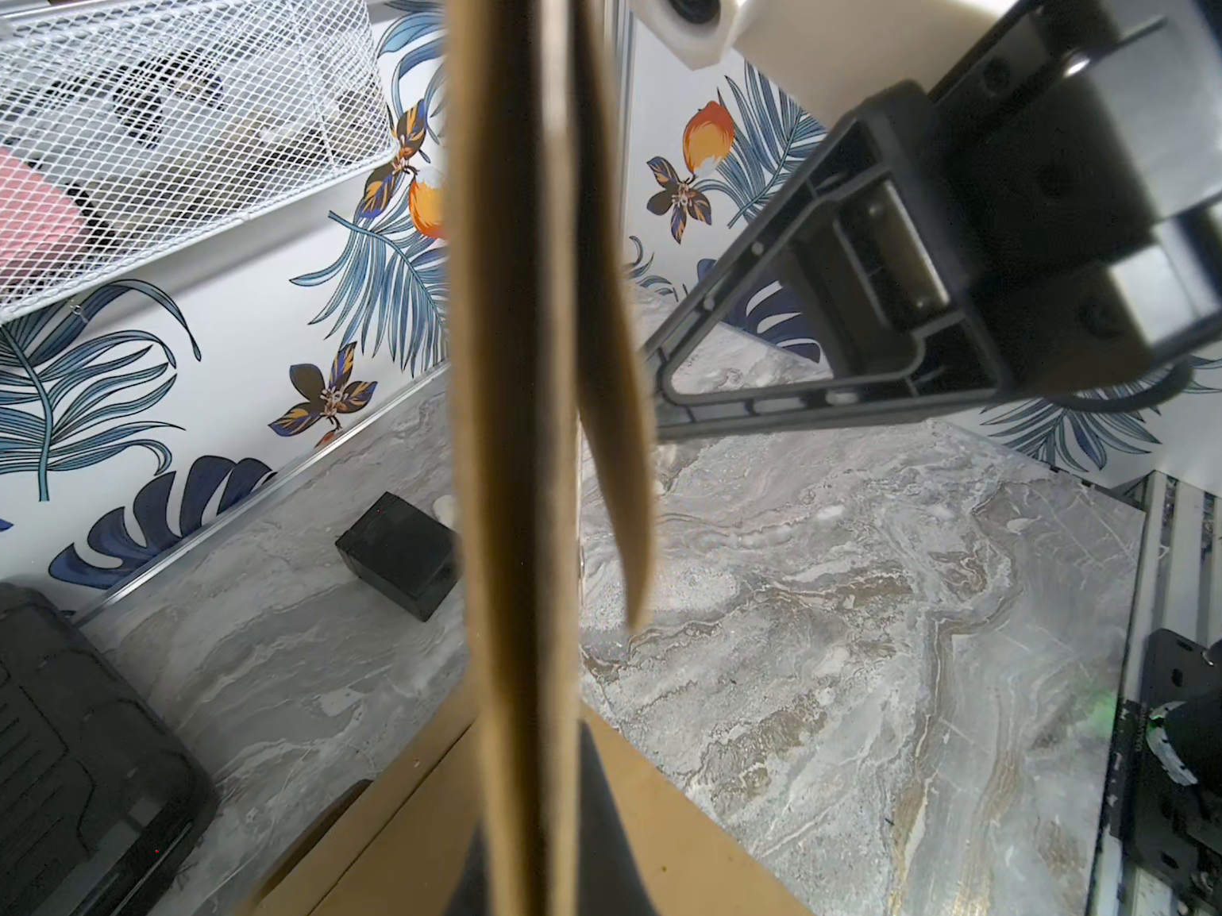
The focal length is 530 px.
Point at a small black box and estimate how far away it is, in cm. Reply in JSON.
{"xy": [400, 554], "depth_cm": 48.7}
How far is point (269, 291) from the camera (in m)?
0.502
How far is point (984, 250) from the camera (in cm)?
12.1
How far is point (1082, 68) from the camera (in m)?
0.102
